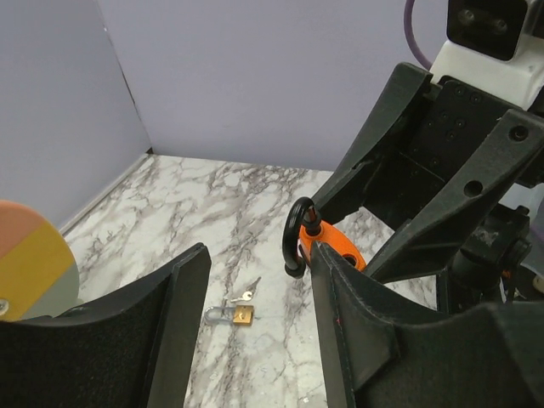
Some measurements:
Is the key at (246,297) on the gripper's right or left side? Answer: Easy: left.
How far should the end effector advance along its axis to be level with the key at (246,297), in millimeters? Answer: 147mm from the fingertips.
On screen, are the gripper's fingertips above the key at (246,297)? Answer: Yes.
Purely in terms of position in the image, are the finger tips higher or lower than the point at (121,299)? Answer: In the image, the finger tips appear higher than the point at (121,299).
